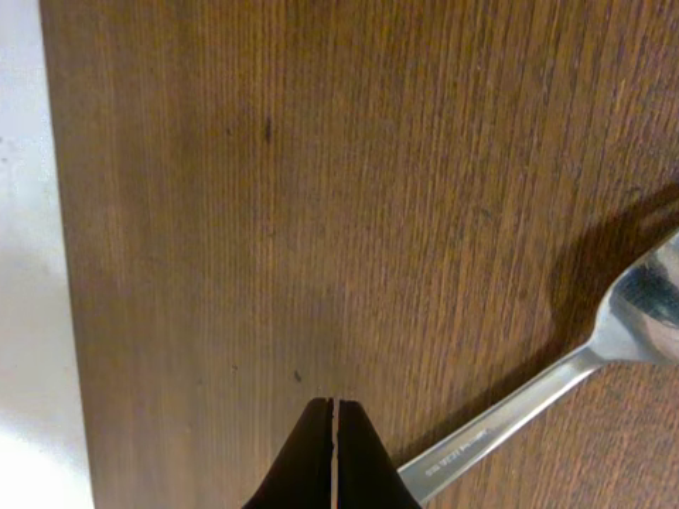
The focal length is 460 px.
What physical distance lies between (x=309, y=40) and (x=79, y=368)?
23.5cm

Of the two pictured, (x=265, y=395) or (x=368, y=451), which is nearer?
(x=368, y=451)

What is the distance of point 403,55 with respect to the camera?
141 millimetres

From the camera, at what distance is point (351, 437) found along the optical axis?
0.074 meters

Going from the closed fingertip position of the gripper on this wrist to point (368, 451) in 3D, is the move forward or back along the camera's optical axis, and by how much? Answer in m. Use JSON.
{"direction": "back", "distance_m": 0.026}

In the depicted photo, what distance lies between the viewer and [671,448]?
0.422 feet

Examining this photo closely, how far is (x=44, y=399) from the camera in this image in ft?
0.868

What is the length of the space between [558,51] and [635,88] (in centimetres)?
2.1

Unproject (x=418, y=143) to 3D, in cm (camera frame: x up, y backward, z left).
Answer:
(3.5, -14.4, -2.5)

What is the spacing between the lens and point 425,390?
0.532ft

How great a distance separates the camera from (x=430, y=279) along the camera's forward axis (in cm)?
15.2

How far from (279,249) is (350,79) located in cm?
6.8

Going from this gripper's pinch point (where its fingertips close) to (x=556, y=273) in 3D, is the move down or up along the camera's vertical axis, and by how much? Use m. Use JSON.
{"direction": "up", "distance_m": 0.029}

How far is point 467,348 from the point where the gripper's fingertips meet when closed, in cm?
7.1

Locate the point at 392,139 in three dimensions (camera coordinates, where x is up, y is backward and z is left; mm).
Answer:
(37, -148, -17)

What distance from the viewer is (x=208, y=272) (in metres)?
0.201

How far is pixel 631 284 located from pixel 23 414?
0.301 m

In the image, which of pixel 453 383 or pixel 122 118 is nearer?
pixel 453 383

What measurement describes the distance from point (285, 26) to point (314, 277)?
90 mm

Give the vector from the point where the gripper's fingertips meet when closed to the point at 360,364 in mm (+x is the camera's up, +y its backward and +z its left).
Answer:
(-7, -78, -10)

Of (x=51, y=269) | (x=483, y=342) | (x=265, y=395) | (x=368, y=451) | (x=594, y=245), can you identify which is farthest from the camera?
(x=51, y=269)

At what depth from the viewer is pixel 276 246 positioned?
180 millimetres

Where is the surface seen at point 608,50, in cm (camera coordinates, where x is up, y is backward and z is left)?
(5.2, -11.6, -6.8)

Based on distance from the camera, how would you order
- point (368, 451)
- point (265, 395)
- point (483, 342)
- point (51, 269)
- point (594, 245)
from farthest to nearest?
point (51, 269), point (265, 395), point (483, 342), point (594, 245), point (368, 451)

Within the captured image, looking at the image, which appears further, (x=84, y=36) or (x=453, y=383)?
(x=84, y=36)

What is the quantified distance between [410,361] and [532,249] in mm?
57

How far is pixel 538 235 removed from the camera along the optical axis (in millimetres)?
133
